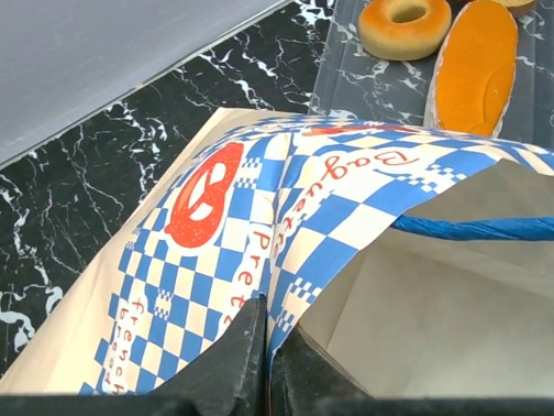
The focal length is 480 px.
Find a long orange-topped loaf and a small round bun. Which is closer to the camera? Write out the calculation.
Long orange-topped loaf: at (477, 61), depth ≈ 45.6 cm
Small round bun: at (406, 19), depth ≈ 51.5 cm
Compare the depths: 45.6 < 51.5
Answer: long orange-topped loaf
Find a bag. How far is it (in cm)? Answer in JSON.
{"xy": [444, 318], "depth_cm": 34.7}
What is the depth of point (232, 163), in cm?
16.4
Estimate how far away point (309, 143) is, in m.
0.15
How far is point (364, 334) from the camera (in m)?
0.38
